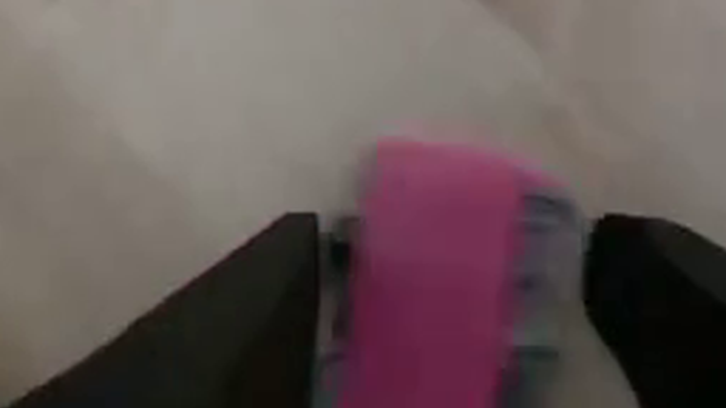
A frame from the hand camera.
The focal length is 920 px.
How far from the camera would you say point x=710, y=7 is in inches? 3.6
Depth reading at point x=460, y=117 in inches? 3.8
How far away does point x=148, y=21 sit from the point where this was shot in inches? 4.0
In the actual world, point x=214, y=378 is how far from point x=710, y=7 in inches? 2.4
